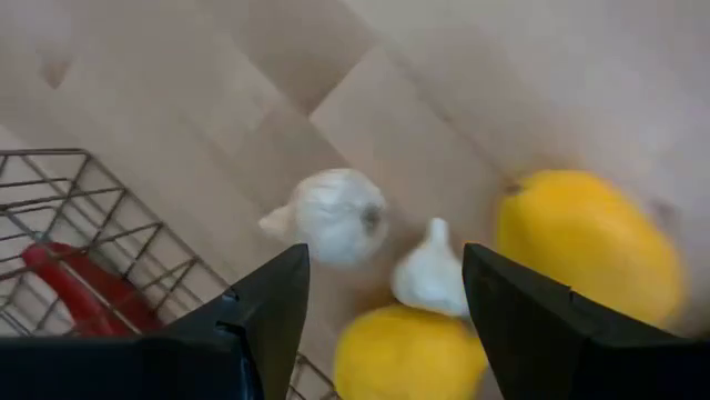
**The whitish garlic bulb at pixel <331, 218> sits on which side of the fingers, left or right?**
left

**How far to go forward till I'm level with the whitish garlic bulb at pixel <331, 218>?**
around 1.3 in

